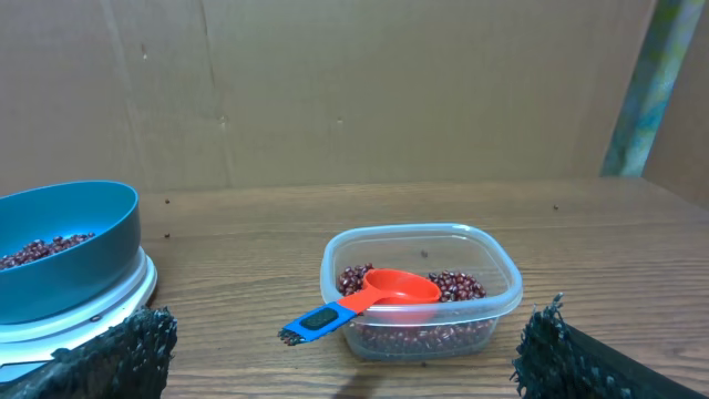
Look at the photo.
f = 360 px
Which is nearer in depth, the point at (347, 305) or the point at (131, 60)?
the point at (347, 305)
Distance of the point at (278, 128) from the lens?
23.2 inches
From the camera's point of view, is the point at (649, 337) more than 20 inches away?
no
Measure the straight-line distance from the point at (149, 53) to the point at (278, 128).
8.6 inches
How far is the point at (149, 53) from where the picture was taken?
21.1 inches
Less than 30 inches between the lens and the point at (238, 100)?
yes
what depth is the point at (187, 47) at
21.0 inches
